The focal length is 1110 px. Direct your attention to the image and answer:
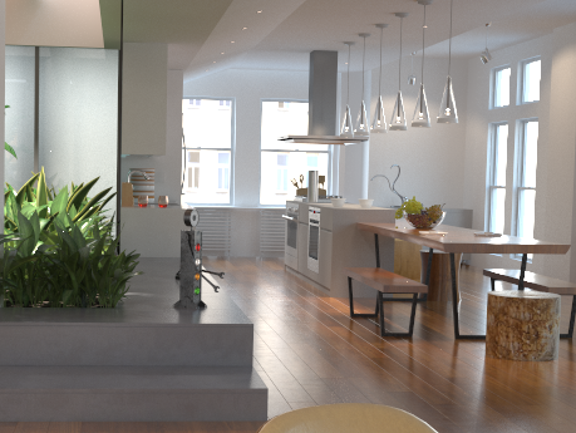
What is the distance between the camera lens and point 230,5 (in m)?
7.58

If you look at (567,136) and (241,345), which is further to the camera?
(567,136)

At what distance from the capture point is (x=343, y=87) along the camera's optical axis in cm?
1519

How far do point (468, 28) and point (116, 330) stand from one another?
19.6 feet

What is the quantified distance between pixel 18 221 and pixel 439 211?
430 centimetres

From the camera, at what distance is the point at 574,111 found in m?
11.2

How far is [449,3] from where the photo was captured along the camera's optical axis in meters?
8.99

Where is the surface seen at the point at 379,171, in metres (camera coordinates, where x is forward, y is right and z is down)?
(14.85, 1.21, -0.60)

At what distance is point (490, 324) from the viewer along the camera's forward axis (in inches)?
283

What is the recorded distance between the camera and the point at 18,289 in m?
6.07

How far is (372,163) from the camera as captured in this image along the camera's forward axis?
14833mm

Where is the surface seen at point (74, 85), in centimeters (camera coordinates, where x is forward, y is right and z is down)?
(1040, -200, -122)

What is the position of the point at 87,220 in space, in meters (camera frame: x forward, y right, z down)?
(6.91, -1.25, 0.02)

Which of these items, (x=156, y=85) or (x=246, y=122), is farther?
(x=246, y=122)

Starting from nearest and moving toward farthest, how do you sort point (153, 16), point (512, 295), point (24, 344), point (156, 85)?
point (24, 344) < point (512, 295) < point (153, 16) < point (156, 85)

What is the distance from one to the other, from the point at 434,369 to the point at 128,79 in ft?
14.6

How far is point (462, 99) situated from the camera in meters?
15.0

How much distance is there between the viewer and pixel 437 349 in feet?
24.3

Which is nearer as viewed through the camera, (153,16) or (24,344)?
(24,344)

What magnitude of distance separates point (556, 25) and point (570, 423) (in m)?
7.05

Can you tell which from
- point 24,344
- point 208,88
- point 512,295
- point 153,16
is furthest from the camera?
point 208,88

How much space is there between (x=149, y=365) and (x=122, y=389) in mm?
607

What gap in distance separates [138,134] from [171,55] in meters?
1.36
